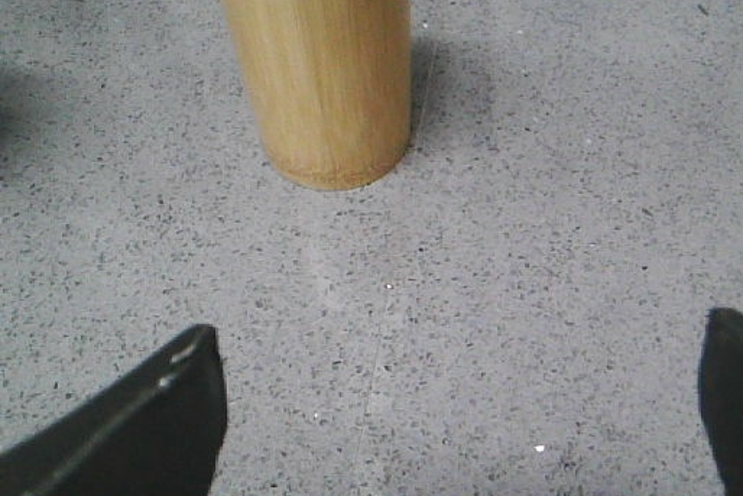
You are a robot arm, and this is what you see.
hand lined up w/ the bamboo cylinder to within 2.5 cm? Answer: No
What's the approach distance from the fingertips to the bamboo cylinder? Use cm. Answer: The bamboo cylinder: 18.1 cm.
